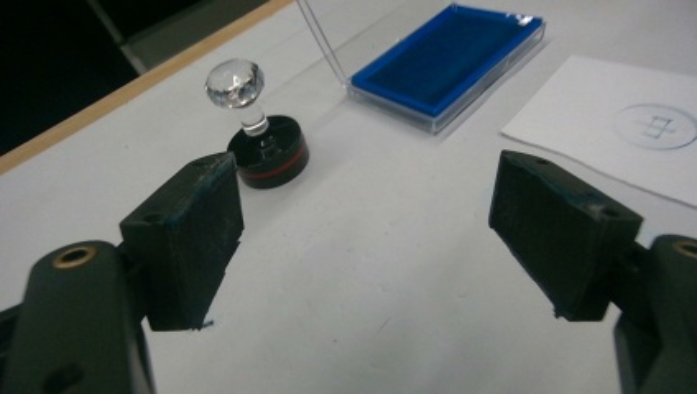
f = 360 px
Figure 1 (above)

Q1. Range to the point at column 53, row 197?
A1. 290 millimetres

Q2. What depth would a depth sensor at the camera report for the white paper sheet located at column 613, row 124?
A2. 211 millimetres

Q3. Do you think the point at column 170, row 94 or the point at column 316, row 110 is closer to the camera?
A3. The point at column 316, row 110

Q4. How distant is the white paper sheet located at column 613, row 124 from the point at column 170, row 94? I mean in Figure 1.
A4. 381 millimetres

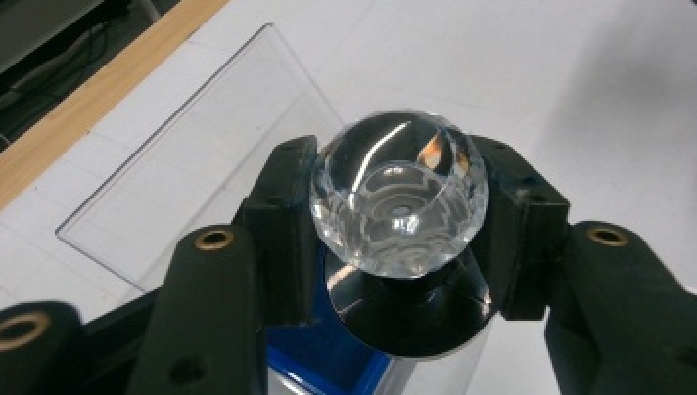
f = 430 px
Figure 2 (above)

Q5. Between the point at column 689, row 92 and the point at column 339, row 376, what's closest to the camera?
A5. The point at column 339, row 376

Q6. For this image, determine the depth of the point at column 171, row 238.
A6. 268 millimetres

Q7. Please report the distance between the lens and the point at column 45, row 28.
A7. 1432 millimetres

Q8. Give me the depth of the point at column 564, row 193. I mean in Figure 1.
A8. 82 millimetres

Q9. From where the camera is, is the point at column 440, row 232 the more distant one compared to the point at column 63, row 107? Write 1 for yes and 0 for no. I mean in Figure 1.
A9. 0

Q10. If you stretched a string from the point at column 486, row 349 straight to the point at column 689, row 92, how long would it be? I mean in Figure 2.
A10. 204 millimetres

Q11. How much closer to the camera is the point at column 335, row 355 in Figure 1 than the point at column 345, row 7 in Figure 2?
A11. 218 millimetres

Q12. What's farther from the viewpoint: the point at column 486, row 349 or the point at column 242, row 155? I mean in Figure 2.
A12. The point at column 242, row 155

